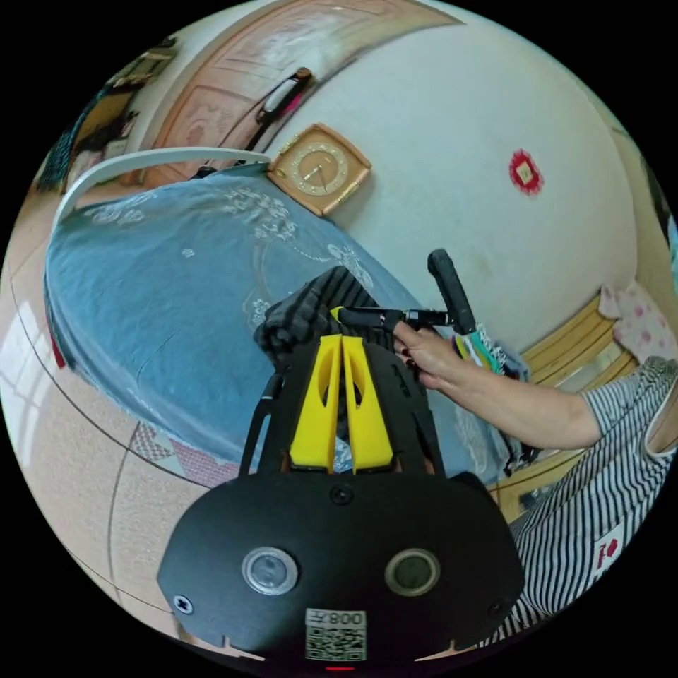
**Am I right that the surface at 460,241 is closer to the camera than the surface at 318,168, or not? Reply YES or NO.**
NO

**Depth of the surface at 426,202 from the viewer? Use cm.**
Its depth is about 96.6 cm.

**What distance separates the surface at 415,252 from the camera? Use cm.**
The camera is 120.1 cm from the surface at 415,252.

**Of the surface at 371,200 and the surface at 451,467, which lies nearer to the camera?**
The surface at 451,467.

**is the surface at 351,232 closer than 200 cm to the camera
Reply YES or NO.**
YES

